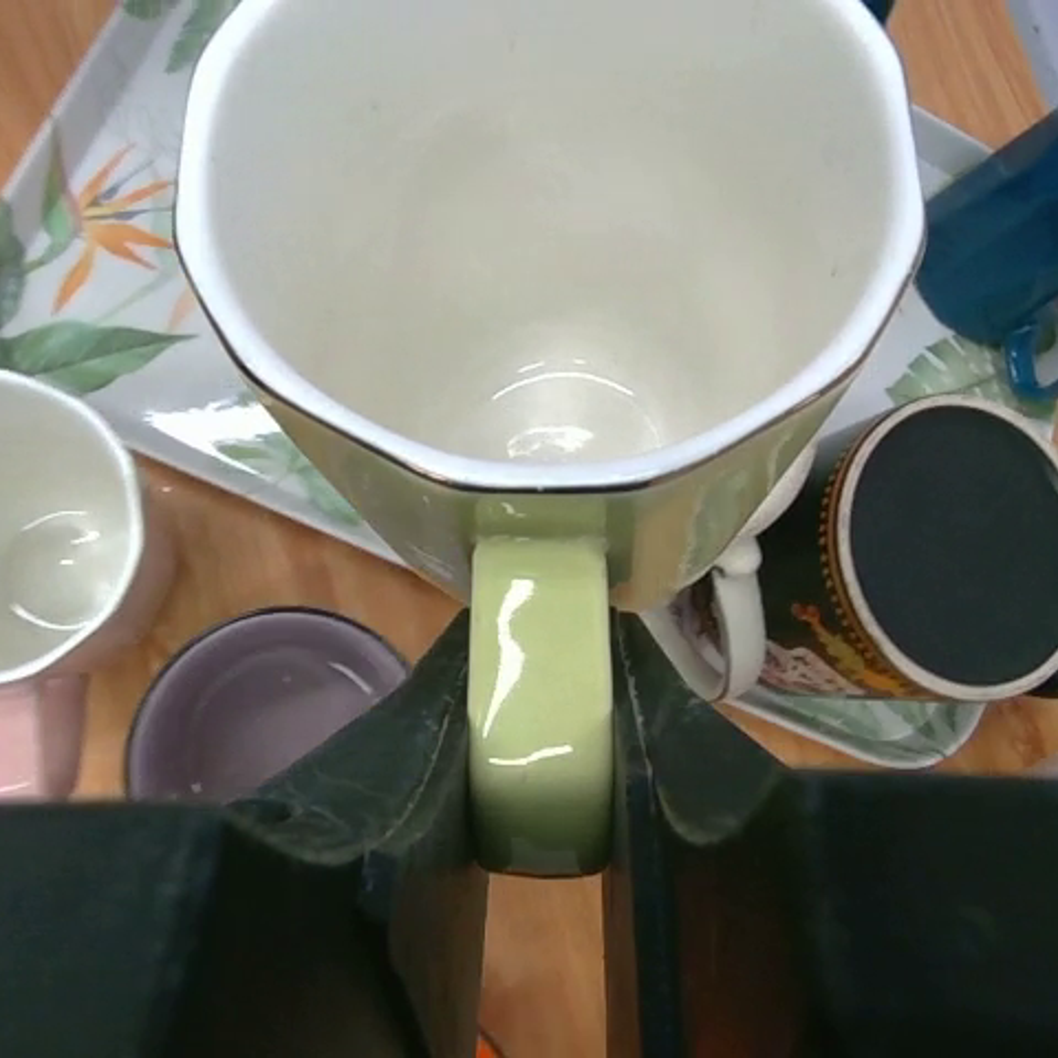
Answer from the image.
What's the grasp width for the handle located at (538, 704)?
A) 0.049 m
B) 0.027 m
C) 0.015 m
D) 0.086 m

C)

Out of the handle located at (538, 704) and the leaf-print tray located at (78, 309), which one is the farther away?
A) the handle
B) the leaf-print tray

B)

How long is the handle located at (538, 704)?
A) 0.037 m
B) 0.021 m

A)

